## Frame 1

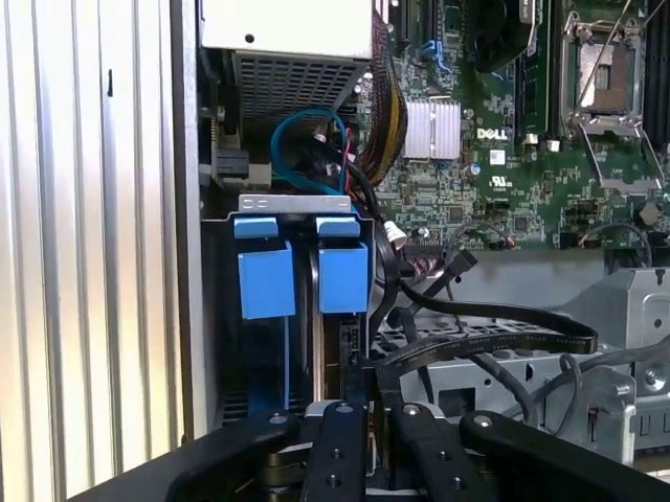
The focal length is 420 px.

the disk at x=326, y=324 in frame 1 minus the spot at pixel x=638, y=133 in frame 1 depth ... -16cm
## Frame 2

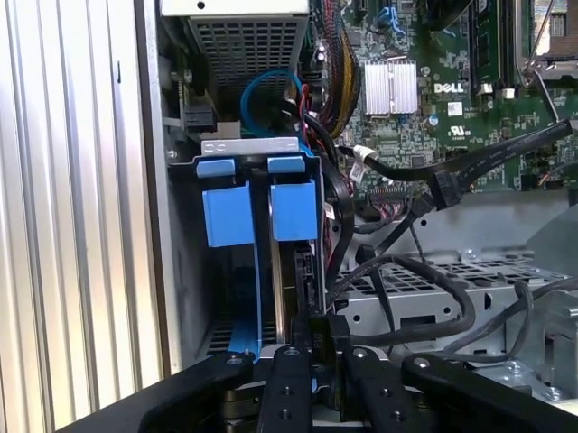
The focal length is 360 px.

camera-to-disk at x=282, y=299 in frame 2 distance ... 17cm
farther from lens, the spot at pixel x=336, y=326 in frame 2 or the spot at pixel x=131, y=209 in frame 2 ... the spot at pixel x=131, y=209 in frame 2
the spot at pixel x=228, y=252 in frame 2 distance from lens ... 31cm
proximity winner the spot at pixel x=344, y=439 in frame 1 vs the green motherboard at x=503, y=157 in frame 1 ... the spot at pixel x=344, y=439 in frame 1
